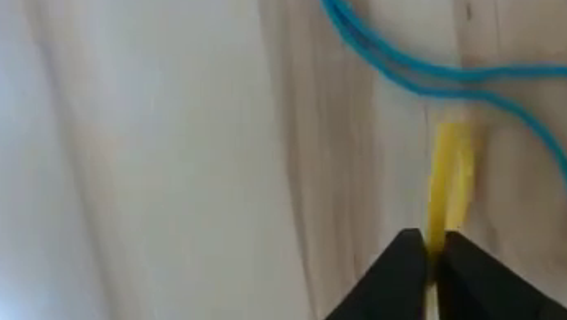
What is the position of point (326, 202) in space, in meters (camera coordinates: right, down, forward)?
(0.011, 0.010, 0.127)

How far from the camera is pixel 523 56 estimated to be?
108 millimetres

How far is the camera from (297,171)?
0.420 feet

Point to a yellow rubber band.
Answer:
[448, 178]

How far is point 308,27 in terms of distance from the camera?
0.12m

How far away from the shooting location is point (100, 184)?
0.473 ft

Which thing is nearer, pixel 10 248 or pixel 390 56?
pixel 390 56

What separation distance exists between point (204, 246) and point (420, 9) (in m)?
0.08

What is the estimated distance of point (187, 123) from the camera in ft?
0.44

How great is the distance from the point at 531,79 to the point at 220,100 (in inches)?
2.82

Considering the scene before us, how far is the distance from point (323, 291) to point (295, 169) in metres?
0.03

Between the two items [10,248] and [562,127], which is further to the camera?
[10,248]

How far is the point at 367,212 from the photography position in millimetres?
124

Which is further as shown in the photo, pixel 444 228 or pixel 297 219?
pixel 297 219

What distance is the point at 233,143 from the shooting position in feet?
0.43

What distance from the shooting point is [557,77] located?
106 mm

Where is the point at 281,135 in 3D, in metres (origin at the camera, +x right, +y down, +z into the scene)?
(0.000, -0.006, 0.127)

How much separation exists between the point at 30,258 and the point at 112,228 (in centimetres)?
2.6
